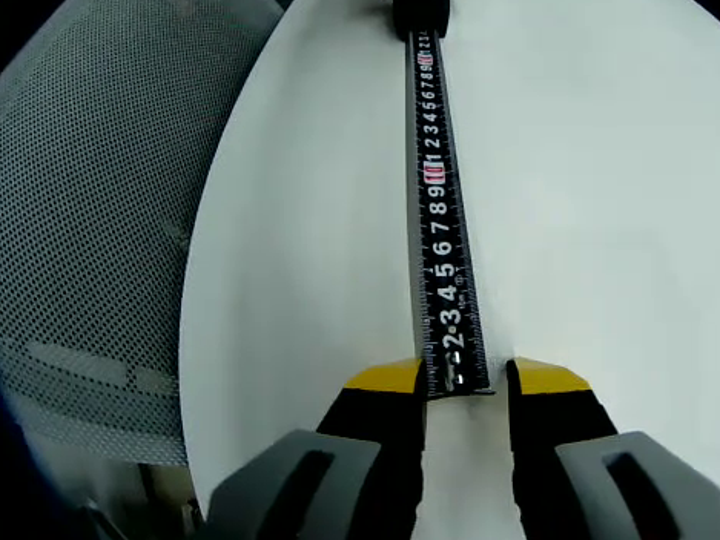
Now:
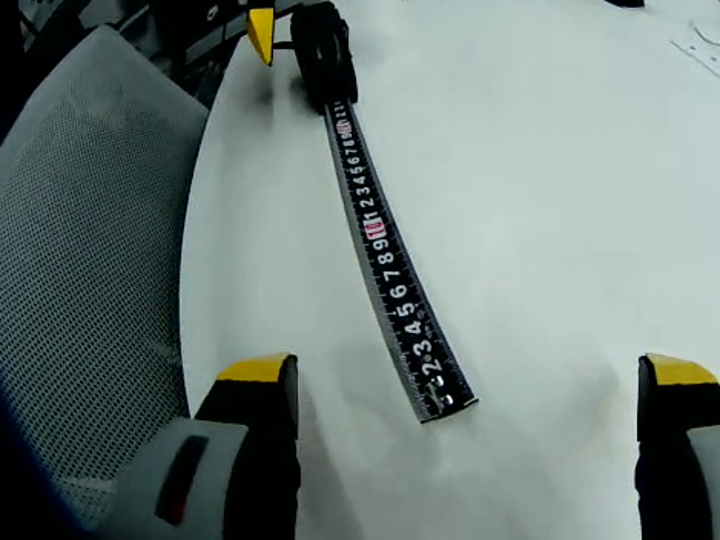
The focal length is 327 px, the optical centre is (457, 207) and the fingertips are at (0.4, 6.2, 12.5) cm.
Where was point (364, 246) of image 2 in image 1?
[418, 188]
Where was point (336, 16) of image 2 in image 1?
out of view
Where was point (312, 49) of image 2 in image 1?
out of view
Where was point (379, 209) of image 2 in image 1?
[444, 154]
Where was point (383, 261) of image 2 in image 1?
[434, 210]
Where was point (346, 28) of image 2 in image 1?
out of view
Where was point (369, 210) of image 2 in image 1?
[432, 152]
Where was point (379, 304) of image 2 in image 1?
[418, 255]
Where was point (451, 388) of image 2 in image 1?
[466, 369]
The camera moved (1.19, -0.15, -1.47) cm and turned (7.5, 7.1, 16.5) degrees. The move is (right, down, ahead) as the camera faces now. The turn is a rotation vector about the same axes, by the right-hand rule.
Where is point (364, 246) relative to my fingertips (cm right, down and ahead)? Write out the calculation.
In image 1: (418, 188)
Lens distortion: too large to triangulate
Estimated depth ≈ 16.7 cm
Right of the camera ≈ -4.9 cm
Down from the camera ≈ 2.0 cm
From the fingertips = (right, down, depth) − fingertips = (-4.9, 2.0, 16.7) − (0.4, 6.2, 12.5) = (-5.3, -4.2, 4.2) cm
Would closing now pinch that exact spot? no
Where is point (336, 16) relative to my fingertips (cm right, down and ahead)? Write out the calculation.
In image 1: out of view, so can't triangulate
Estimated depth ≈ 22.0 cm
Right of the camera ≈ -9.8 cm
Down from the camera ≈ -15.6 cm
From the fingertips = (right, down, depth) − fingertips = (-9.8, -15.6, 22.0) − (0.4, 6.2, 12.5) = (-10.2, -21.8, 9.5) cm
Would closing now pinch that exact spot? no
